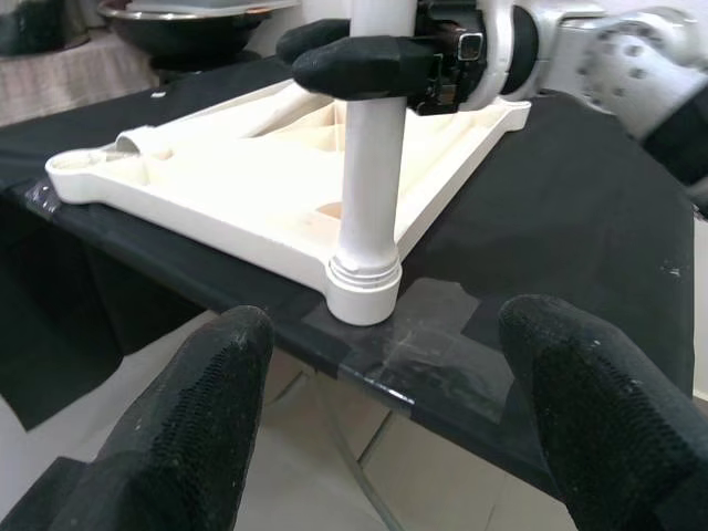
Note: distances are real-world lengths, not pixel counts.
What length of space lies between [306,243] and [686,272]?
12.97 inches

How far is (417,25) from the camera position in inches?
9.11

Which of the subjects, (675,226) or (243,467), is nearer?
(243,467)

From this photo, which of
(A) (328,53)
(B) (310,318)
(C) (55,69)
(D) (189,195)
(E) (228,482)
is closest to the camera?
(E) (228,482)

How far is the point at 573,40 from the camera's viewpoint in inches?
10.03

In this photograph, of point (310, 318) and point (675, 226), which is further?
point (675, 226)

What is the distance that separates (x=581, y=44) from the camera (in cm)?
25.3

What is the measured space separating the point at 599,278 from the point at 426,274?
148mm

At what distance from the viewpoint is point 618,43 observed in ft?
0.794

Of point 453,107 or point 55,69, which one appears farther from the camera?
point 55,69

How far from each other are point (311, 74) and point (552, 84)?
157 millimetres

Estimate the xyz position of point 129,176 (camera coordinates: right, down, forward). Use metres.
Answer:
(-0.225, -0.085, 0.443)

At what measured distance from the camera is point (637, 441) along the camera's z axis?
62 mm

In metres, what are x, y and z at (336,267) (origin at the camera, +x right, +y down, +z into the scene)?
(-0.015, 0.003, 0.309)

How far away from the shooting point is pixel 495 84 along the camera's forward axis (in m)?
0.246

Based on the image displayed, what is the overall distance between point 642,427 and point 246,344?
6.4cm

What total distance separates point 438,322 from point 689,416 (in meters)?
0.274

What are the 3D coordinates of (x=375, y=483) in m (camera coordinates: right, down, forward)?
(0.034, 0.436, 0.884)

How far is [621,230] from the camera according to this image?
1.460 feet

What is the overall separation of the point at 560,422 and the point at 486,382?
0.222 meters

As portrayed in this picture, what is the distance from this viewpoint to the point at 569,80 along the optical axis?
265 millimetres

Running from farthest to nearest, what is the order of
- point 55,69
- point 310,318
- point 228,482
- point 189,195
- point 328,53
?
point 55,69, point 189,195, point 310,318, point 328,53, point 228,482

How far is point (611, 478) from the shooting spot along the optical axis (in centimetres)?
6.6
